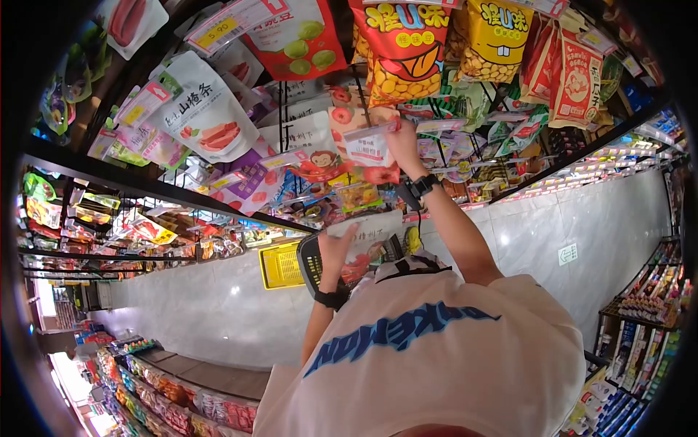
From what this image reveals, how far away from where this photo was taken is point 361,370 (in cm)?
21.2

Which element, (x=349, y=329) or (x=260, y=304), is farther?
(x=260, y=304)

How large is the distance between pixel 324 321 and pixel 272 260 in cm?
119.7

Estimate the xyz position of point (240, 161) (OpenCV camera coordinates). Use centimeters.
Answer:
(-29.4, -16.8, 48.5)

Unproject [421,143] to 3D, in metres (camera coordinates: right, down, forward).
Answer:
(0.227, -0.305, 0.740)

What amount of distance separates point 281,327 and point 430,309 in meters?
1.668

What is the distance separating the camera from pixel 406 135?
0.428 meters

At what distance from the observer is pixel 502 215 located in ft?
4.716

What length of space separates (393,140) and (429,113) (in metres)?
0.143

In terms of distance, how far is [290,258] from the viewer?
164.5 centimetres

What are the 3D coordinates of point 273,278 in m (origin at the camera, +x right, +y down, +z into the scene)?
(-0.604, 0.356, 1.492)

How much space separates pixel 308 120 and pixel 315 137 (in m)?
0.055

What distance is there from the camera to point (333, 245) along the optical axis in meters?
0.516

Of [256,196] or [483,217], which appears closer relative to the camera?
[256,196]

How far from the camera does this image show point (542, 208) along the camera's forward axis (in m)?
1.372

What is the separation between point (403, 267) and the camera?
0.596 meters

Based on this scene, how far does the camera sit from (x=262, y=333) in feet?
5.392

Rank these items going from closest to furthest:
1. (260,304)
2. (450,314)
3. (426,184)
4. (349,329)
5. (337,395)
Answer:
(337,395)
(450,314)
(349,329)
(426,184)
(260,304)

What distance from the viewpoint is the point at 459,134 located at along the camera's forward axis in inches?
27.85

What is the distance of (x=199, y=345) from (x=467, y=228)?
2.735 m

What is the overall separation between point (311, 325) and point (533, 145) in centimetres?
101.6

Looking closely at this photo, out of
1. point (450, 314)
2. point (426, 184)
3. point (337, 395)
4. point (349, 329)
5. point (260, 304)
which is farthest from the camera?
point (260, 304)

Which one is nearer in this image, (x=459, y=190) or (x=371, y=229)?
(x=371, y=229)
